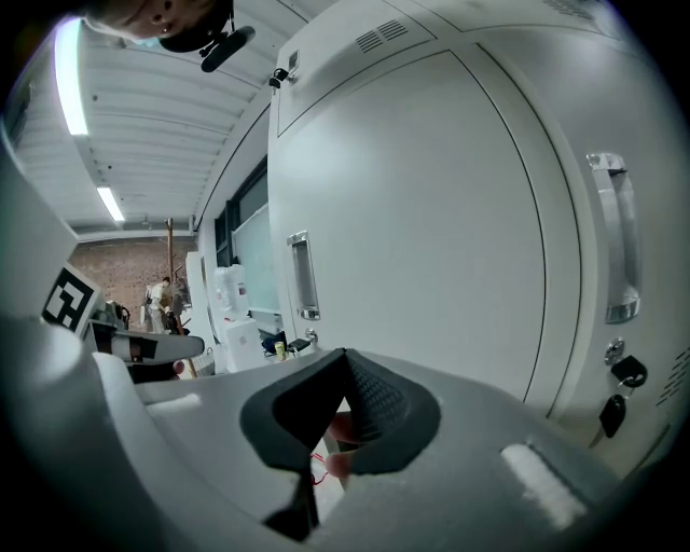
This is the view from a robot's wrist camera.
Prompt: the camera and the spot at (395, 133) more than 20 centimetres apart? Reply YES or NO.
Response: NO

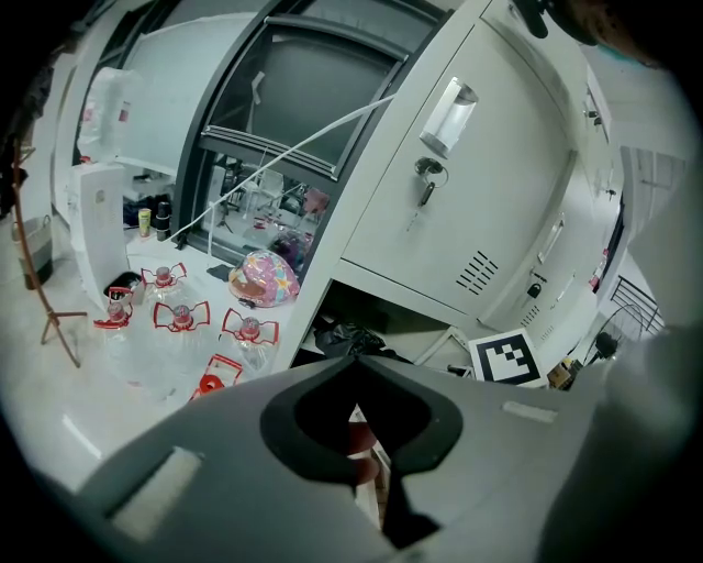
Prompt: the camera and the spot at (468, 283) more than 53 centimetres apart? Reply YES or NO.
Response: NO

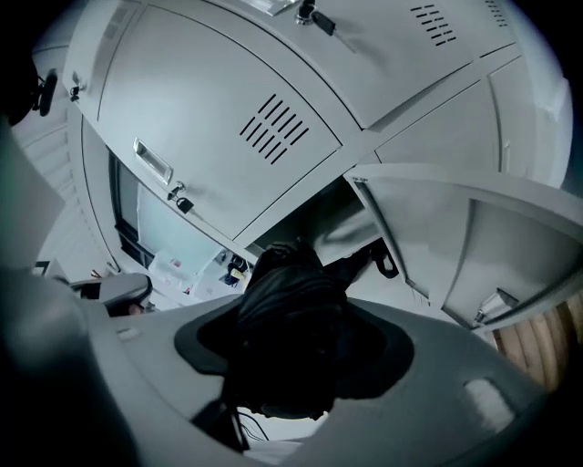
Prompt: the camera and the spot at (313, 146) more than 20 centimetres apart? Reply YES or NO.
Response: NO

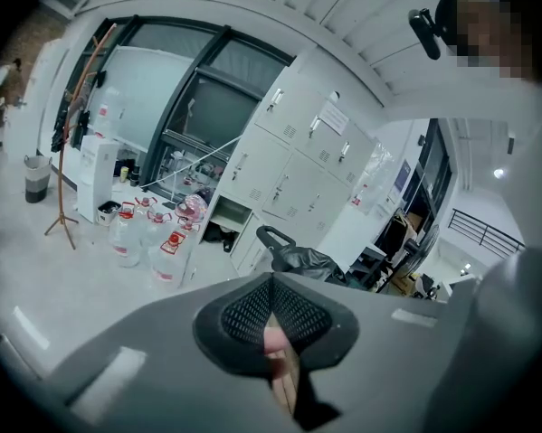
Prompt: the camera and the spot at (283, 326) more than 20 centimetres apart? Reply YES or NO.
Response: NO

